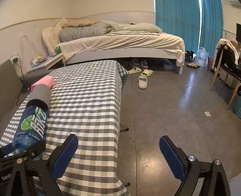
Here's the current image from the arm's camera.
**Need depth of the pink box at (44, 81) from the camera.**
0.317 meters

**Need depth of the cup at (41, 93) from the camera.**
0.227 meters

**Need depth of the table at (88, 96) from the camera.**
0.297 meters

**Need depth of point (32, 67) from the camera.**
0.967 meters

